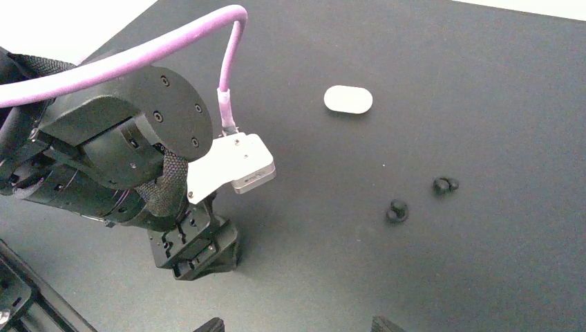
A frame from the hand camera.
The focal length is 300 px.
Of the point at (558, 120) and the point at (93, 214), the camera is closer to the point at (93, 214).
Of the point at (341, 213) and the point at (210, 144), nearest the camera position is the point at (210, 144).
The point at (341, 213) and the point at (558, 120) are 30.6 centimetres apart.
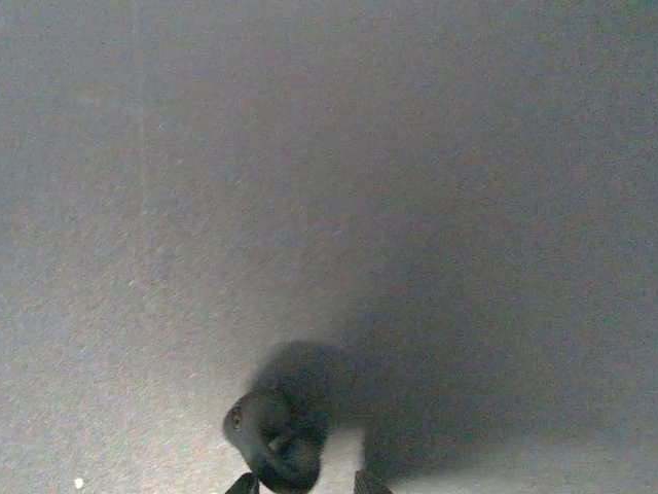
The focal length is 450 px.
The point at (304, 124) and the point at (264, 141) are 1.1 centimetres apart.
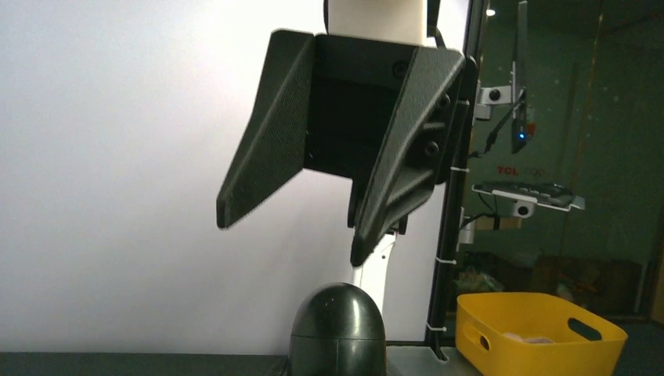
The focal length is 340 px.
The point at (595, 353) and the point at (237, 316) are 72.0 centimetres apart.
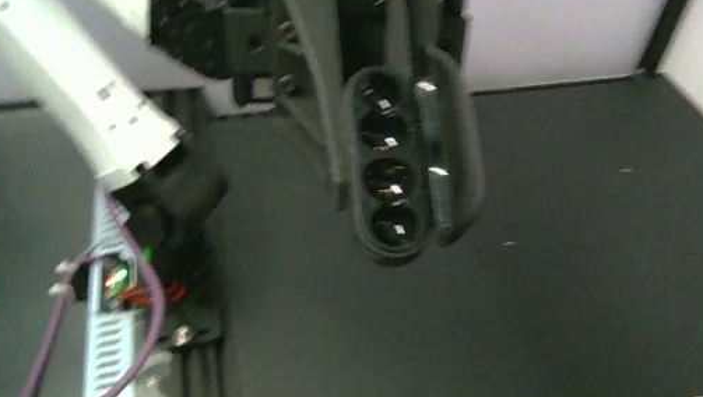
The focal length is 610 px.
The point at (621, 355) and the point at (691, 322) are 9.9 centimetres apart.
